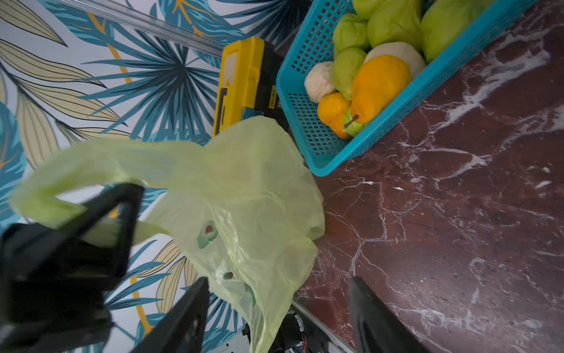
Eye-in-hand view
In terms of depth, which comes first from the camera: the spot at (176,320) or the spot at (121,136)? The spot at (176,320) is closest.
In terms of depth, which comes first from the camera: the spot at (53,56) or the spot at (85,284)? The spot at (85,284) is closest.
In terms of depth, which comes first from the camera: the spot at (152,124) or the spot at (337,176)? The spot at (337,176) is closest.
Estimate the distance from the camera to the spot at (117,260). 6.5 inches or so.
